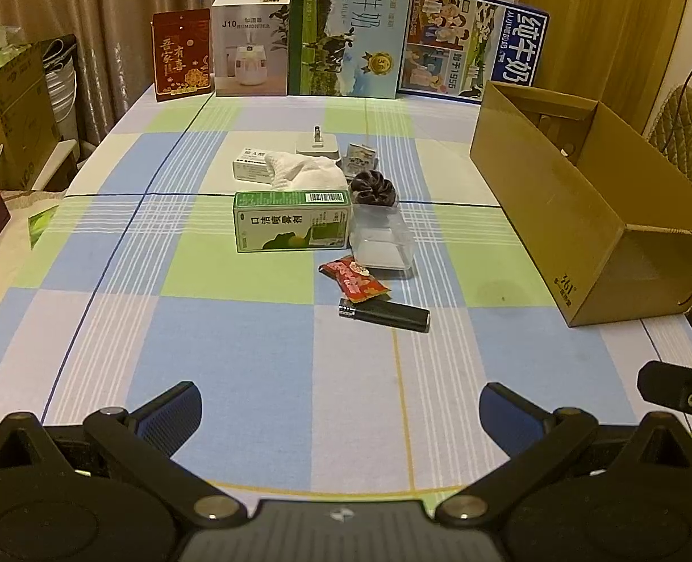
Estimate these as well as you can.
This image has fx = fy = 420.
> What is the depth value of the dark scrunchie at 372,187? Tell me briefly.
Somewhere near 473 millimeters.
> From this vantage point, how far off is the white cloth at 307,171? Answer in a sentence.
The camera is 453 millimeters from the white cloth at 307,171.
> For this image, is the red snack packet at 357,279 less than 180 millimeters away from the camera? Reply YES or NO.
NO
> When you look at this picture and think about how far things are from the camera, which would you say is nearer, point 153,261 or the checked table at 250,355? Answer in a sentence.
The nearer one is the checked table at 250,355.
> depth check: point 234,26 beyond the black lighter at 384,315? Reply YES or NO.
YES
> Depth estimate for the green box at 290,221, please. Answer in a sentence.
It's roughly 409 millimeters from the lens.
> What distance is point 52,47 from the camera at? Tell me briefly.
About 1091 millimeters from the camera.
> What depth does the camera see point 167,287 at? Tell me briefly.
382 millimeters or so.
